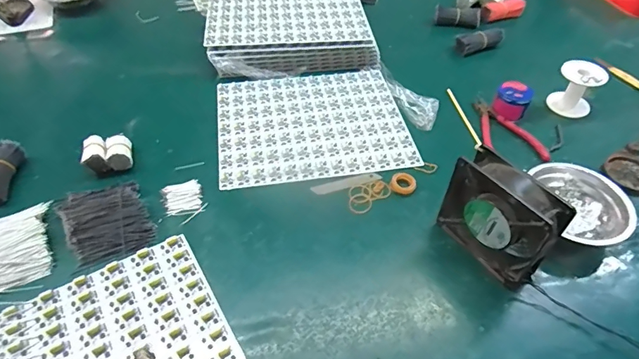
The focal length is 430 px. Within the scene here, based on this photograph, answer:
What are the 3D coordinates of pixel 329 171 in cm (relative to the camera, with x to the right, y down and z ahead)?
(1.4, -1.2, 60.5)

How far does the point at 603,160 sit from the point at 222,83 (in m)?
0.608

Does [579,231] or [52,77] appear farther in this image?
[52,77]

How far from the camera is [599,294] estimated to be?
48.0cm

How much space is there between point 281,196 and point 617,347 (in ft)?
1.352

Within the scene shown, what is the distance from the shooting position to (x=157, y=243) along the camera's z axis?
523mm

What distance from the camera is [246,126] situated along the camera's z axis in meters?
0.665

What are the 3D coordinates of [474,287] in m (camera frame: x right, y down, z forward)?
(0.179, 0.125, 0.490)

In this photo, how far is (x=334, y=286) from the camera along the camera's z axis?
19.21 inches

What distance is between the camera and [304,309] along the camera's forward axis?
0.467 metres

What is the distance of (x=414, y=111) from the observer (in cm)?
68.6

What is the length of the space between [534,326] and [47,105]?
764 mm

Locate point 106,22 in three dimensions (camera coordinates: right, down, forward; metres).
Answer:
(-0.425, -0.314, 0.848)

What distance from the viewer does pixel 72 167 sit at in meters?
0.612

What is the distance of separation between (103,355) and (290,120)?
1.326 feet

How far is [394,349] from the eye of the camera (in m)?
0.440

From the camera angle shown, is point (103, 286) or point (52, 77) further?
point (52, 77)

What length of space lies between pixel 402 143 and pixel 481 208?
0.653 ft

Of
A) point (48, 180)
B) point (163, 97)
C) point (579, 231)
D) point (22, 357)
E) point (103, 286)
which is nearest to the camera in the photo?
point (22, 357)

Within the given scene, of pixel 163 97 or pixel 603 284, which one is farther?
pixel 163 97

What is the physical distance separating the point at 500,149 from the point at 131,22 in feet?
2.399

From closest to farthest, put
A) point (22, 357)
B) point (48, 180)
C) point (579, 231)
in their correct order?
point (22, 357) → point (579, 231) → point (48, 180)

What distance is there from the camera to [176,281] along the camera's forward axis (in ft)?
1.585
